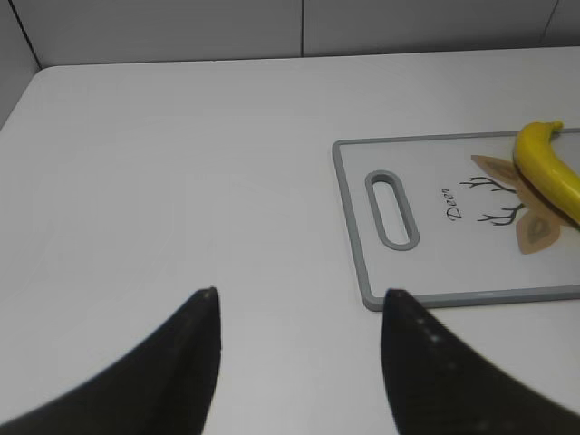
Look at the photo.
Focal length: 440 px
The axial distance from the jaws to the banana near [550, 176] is 338 mm.
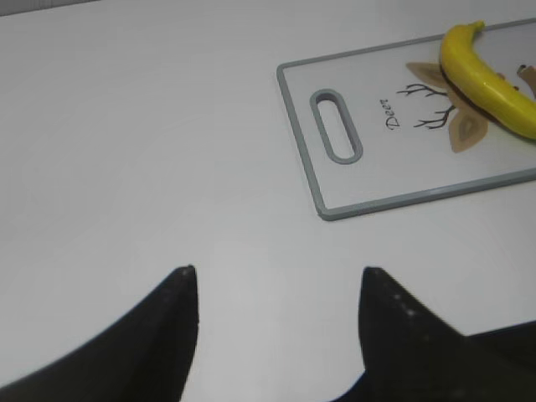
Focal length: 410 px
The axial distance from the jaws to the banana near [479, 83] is 367 mm.
